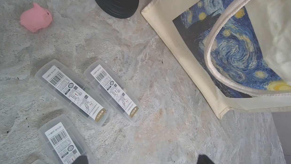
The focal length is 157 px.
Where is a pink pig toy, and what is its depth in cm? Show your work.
Position in the image: (36, 17)
Opposite edges: (26, 28), (46, 9)
Size in the image = sqrt((46 - 26)^2 + (28 - 9)^2) = 28 px
Actual size ≈ 4.2 cm
Distance = focal length * actual size / size in the image = 157 * 4.2 / 28 = 23.6 cm
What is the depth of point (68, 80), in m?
0.254
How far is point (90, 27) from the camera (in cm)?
31.3
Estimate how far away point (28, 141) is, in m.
0.223
